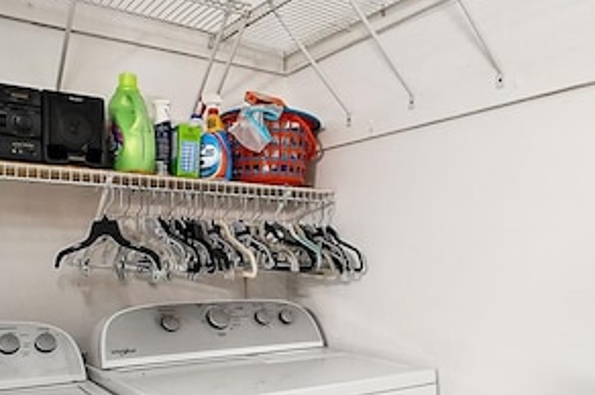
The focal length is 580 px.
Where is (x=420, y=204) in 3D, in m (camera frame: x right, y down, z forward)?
(0.39, 0.03, 1.80)

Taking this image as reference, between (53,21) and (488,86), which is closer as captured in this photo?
(488,86)

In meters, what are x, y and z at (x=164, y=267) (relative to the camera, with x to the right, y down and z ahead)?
(-0.38, 0.21, 1.72)

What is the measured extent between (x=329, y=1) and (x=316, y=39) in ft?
0.82

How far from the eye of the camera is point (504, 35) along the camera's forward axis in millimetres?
1585

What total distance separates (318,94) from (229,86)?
372 mm

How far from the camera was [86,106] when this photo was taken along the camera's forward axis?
1.75 m

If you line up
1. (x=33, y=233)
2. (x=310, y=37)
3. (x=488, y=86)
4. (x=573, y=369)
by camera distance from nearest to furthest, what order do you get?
(x=573, y=369) → (x=488, y=86) → (x=33, y=233) → (x=310, y=37)

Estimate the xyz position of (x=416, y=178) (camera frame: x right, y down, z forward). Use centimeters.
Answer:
(38, -6, 183)

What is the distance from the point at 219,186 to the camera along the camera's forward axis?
1939 mm

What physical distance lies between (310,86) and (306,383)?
4.36ft

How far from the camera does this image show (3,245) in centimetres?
191

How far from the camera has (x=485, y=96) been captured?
1578mm

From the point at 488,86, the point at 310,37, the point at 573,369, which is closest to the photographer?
the point at 573,369

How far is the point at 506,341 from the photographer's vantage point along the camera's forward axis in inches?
58.5

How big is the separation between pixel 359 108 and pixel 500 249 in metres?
0.81

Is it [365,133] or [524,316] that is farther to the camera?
[365,133]

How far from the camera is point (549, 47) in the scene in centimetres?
146

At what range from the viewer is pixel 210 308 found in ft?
6.31

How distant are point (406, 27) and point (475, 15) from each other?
29cm

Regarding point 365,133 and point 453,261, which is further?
point 365,133

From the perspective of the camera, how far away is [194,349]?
5.94 ft

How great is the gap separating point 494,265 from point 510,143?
0.33 meters
